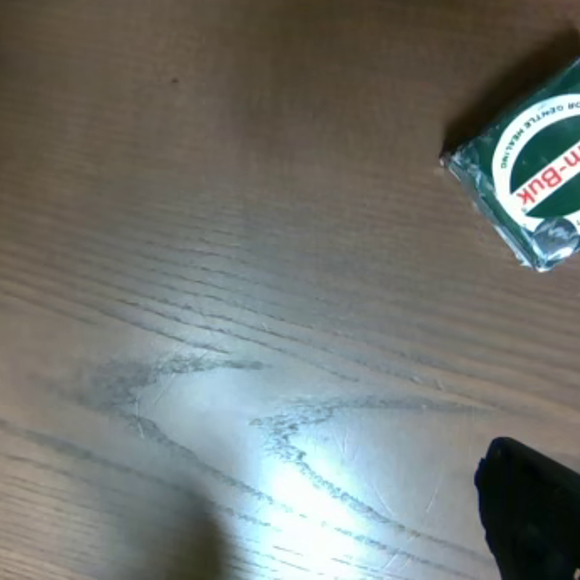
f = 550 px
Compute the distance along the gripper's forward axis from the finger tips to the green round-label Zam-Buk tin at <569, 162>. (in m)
approx. 0.143 m

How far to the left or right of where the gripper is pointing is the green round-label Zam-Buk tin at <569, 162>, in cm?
right by 14.3 cm

